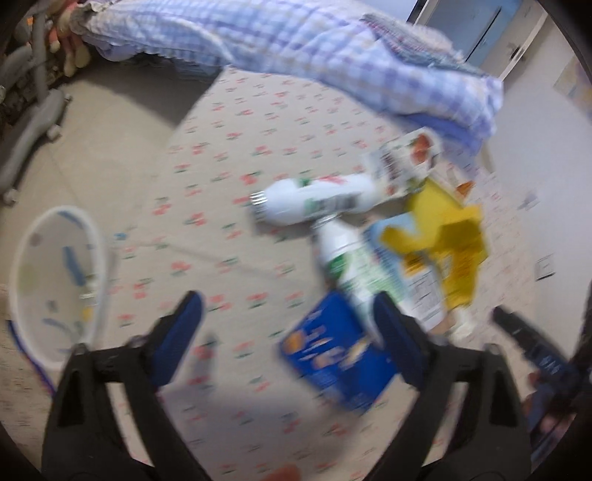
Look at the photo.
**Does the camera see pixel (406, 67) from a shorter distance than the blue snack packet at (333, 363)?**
No.

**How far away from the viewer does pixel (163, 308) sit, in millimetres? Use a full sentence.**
The estimated depth of pixel (163, 308) from the camera is 153 mm.

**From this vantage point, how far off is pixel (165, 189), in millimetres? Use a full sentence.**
Pixel (165, 189) sits 197 mm from the camera.

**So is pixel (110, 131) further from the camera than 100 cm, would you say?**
No.

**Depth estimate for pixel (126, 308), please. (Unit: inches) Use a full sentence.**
From where the picture was taken, pixel (126, 308) is about 5.8 in away.

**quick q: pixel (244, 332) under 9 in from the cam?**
Yes.

